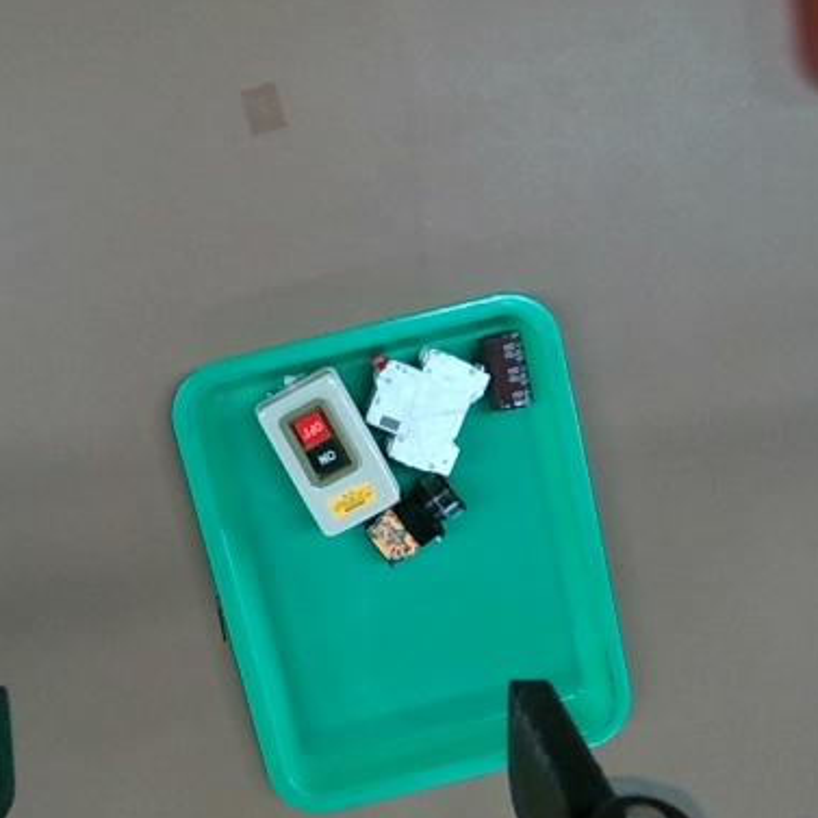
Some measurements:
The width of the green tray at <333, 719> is 26.2 cm.
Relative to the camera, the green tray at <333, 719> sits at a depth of 61.2 cm.
